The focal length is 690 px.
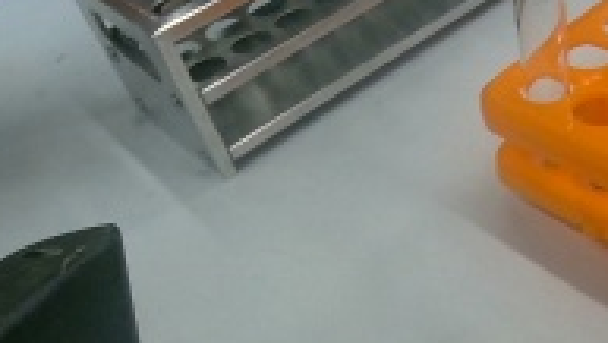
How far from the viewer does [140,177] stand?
33.9cm

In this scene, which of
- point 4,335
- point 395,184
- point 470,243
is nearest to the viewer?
point 4,335

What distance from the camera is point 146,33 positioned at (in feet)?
0.92

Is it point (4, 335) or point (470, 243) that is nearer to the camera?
point (4, 335)

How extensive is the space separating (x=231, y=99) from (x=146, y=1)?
0.05 metres

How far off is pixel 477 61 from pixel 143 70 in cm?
15.3

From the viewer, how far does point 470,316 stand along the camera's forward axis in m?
0.22

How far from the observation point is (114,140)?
372mm

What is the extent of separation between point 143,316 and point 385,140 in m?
0.12

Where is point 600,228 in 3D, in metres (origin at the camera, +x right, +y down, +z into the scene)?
(0.093, 0.017, 0.204)

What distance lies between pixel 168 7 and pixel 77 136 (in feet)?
0.41

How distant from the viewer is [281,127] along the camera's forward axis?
1.051ft

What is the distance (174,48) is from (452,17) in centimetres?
14.6

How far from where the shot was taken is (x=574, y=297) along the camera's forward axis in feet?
0.69

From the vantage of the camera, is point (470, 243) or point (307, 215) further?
point (307, 215)

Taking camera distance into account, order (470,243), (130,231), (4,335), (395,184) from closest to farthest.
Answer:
(4,335)
(470,243)
(395,184)
(130,231)

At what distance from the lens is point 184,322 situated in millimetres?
258

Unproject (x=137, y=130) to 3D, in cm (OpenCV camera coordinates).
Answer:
(-8.2, -2.0, 37.3)

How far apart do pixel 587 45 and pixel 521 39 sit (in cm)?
4.6

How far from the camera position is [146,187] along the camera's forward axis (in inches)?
13.04

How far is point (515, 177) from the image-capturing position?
23.2cm

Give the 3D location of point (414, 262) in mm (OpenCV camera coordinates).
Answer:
(40, 33, 244)
